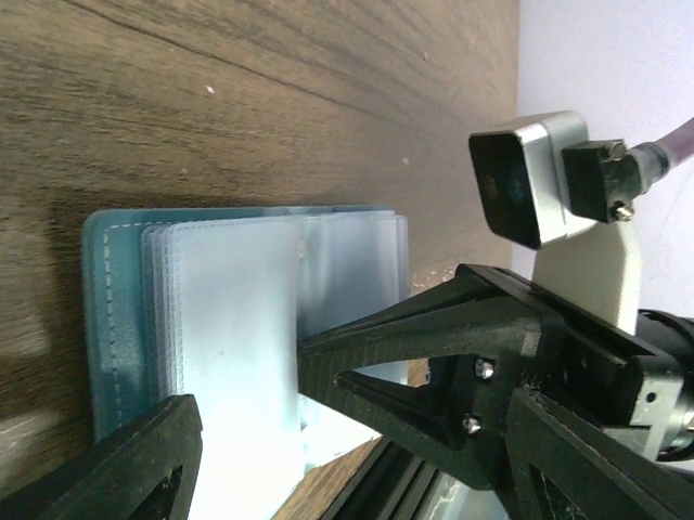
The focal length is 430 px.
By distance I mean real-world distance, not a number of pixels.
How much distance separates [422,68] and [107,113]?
0.22 meters

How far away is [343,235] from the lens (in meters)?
0.17

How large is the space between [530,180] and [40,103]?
12.8 centimetres

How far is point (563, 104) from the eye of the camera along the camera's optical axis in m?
0.66

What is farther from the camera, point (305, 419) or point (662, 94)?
point (662, 94)

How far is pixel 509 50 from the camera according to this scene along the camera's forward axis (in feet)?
1.83

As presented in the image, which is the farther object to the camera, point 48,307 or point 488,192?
point 488,192

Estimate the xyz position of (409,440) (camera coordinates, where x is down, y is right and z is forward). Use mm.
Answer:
(60, 20, 144)

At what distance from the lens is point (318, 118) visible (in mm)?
167

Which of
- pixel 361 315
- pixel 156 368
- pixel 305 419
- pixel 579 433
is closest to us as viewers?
pixel 579 433

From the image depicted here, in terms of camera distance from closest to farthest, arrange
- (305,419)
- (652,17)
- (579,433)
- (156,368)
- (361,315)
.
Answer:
(579,433)
(156,368)
(305,419)
(361,315)
(652,17)

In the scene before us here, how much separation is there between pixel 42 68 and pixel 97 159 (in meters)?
0.02

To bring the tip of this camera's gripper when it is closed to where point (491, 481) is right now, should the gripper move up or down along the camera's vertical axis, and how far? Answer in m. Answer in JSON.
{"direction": "down", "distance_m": 0.039}

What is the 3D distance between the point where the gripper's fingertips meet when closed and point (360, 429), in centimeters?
9.2

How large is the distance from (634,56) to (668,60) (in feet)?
0.14

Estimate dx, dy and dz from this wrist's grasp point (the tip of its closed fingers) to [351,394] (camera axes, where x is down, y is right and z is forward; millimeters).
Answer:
(9, 0, 47)

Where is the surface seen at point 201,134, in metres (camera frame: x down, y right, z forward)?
(-0.035, -0.041, 0.116)

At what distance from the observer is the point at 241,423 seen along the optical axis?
0.12 metres

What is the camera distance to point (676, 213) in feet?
2.02

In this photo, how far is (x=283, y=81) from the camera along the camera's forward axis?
0.480 ft

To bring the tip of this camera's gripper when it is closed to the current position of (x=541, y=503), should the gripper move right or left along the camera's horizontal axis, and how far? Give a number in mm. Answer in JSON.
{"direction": "right", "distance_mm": 35}

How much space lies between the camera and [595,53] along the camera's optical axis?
628mm

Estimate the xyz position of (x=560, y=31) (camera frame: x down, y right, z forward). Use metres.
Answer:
(-0.356, 0.320, 0.644)

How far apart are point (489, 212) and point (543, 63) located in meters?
0.62

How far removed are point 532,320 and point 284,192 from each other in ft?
0.30

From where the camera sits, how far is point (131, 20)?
0.315 ft

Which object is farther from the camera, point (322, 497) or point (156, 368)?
point (322, 497)
